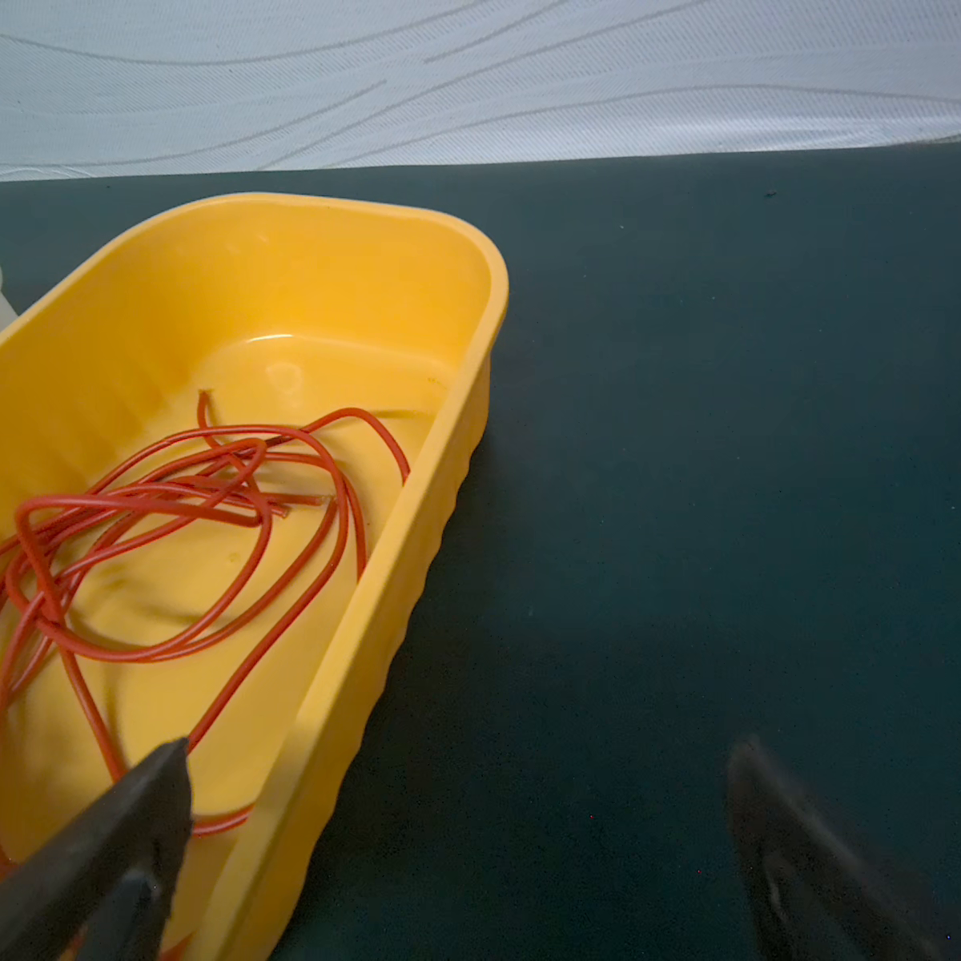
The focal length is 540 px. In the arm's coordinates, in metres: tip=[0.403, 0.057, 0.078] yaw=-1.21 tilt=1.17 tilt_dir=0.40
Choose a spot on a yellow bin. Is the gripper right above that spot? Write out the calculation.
Yellow bin: at (496, 283)
Where the gripper would land: (475, 829)
Gap right in the image ~ 0.015 m
Gap up in the image ~ 0.129 m
Image right, in the arm's axes = (cos(yaw), sin(yaw)) = (cos(-1.21), sin(-1.21)) = (0.353, -0.936)
Image up, in the arm's axes = (-sin(yaw), cos(yaw)) = (0.936, 0.353)
Move = gap right * image right + gap up * image up = 0.015 * (0.353, -0.936) + 0.129 * (0.936, 0.353) = (0.126, 0.031) m
Goal = tip + move = (0.403, 0.057) + (0.126, 0.031) = (0.529, 0.088) m
Length of the move = sqrt(0.126**2 + 0.031**2) = 0.130 m
Lined up (within 0.02 m)? 0.130 >= 0.02, so no
